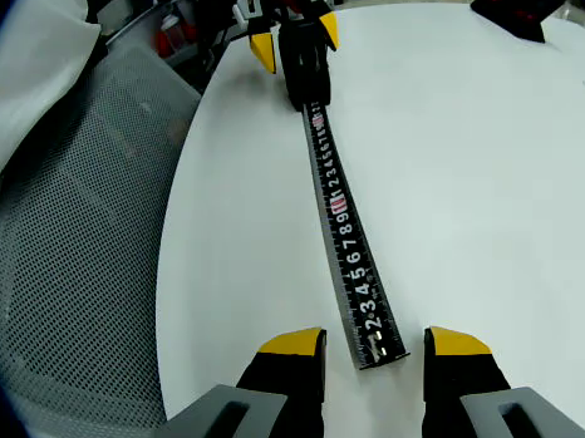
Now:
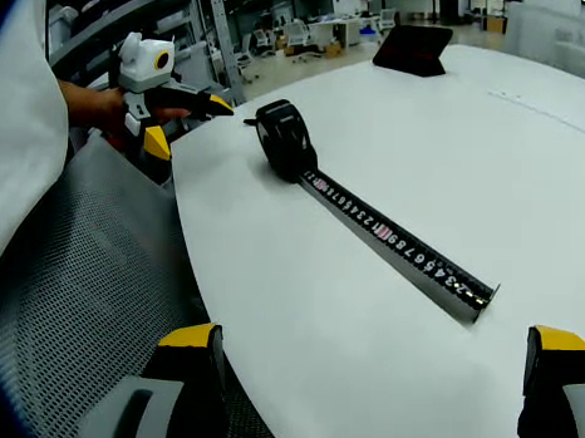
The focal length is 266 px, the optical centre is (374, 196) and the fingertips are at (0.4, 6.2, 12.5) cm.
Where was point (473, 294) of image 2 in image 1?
[381, 339]
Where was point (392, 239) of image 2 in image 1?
[342, 217]
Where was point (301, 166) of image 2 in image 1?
[311, 94]
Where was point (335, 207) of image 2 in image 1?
[314, 153]
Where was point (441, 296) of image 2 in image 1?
[346, 319]
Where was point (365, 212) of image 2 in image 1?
[336, 171]
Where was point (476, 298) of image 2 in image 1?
[382, 345]
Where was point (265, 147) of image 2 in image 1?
[284, 67]
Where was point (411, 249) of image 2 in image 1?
[352, 240]
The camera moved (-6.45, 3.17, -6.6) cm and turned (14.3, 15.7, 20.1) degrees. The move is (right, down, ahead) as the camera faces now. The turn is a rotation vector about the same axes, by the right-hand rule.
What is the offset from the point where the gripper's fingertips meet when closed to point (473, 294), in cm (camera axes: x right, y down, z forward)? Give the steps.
Same point in image 1: (381, 339)
Lens distortion: large, but it mostly cancels out here
Without the rotation = (381, 339) rotated by (-14.3, -15.7, -20.1) degrees = (375, 439)
Parallax in y = 439 − 294 = 145 px
Pixels from centre = 439 − 196 = 243 px
Depth = (focal length × move down − pixels from centre × move ahead) ÷ parallax = (266 × 3.17 − 243 × (-6.6)) ÷ 145 = (843.22 − (-1603.8)) ÷ 145 = 2447.02 ÷ 145 = 16.9 cm
Right of the camera ≈ 6.9 cm
Down from the camera ≈ 6.8 cm
From the fingertips = (right, down, depth) − fingertips = (6.9, 6.8, 16.9) − (0.4, 6.2, 12.5) = (6.5, 0.6, 4.4) cm
Between the fingers? no
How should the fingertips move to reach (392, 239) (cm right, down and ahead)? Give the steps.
Same point in image 1: (342, 217)
Lens distortion: small
Without the rotation = (342, 217) rotated by (-14.3, -15.7, -20.1) degrees = (284, 315)
Parallax in x = 284 − 392 = -108 px
Pixels from centre = 284 − 374 = -90 px
Depth = (focal length × move right − pixels from centre × move ahead) ÷ parallax = (266 × (-6.45) − (-90) × (-6.6)) ÷ (-108) = (-1715.7 − 594) ÷ (-108) = -2309.7 ÷ (-108) = 21.4 cm
Right of the camera = (x − centre x) × depth ÷ focal length = (392 − 374) × 21.4 ÷ 266 = 1.4 cm
Down from the camera = (y − centre y) × depth ÷ focal length = (239 − 196) × 21.4 ÷ 266 = 3.5 cm
From the fingertips = (right, down, depth) − fingertips = (1.4, 3.5, 21.4) − (0.4, 6.2, 12.5) = (1.0, -2.7, 8.9) cm
Between the fingers? no
